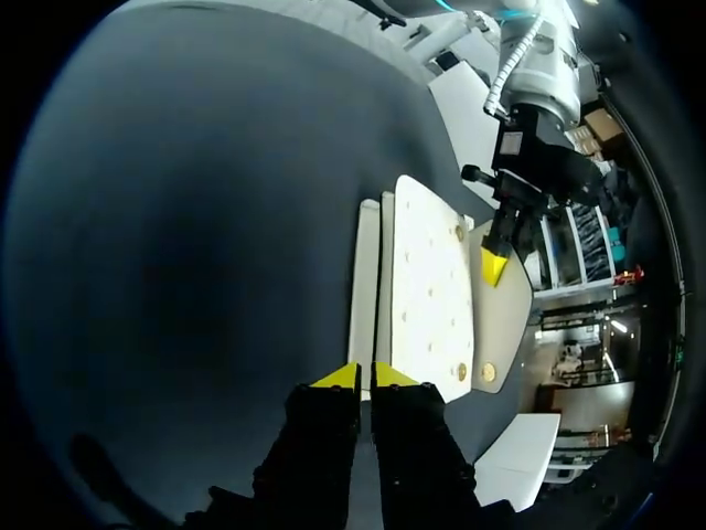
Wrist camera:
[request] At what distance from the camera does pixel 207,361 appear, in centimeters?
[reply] 12.6 cm
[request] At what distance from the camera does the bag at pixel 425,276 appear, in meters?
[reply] 0.193 m
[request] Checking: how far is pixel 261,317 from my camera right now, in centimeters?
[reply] 15.8 cm
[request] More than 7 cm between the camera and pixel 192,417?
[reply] yes
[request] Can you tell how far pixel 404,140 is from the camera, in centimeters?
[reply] 32.2 cm
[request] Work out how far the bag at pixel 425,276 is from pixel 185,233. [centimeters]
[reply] 19.3 cm
